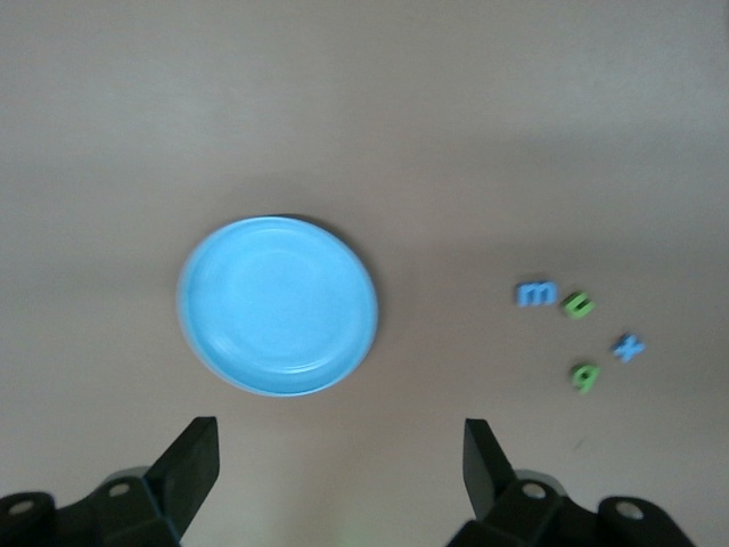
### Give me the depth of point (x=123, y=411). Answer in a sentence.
The depth at point (x=123, y=411) is 52.8 cm.

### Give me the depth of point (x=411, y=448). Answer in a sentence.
The depth at point (x=411, y=448) is 53.6 cm.

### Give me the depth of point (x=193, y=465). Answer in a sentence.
The depth at point (x=193, y=465) is 13.0 cm.

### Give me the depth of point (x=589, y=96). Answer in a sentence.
The depth at point (x=589, y=96) is 40.4 cm.

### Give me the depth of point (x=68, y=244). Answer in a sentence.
The depth at point (x=68, y=244) is 46.0 cm.

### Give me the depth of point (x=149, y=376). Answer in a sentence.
The depth at point (x=149, y=376) is 51.1 cm.

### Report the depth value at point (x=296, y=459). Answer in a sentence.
The distance between the camera and point (x=296, y=459) comes out to 54.6 cm.

